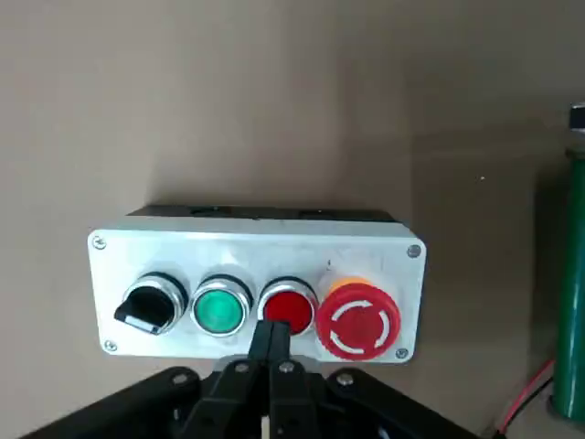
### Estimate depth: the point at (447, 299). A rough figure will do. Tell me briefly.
Estimated at 25 centimeters.

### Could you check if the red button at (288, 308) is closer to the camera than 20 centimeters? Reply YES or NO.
YES

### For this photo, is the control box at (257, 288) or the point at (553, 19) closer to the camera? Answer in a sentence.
That's the control box at (257, 288).

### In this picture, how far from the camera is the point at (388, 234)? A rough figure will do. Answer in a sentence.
I'd estimate 18 centimeters.

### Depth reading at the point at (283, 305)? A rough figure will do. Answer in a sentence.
The camera is 17 centimeters from the point at (283, 305).

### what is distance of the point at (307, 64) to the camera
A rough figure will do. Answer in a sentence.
I'd estimate 22 centimeters.

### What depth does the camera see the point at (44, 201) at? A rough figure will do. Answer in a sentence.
The depth is 24 centimeters.

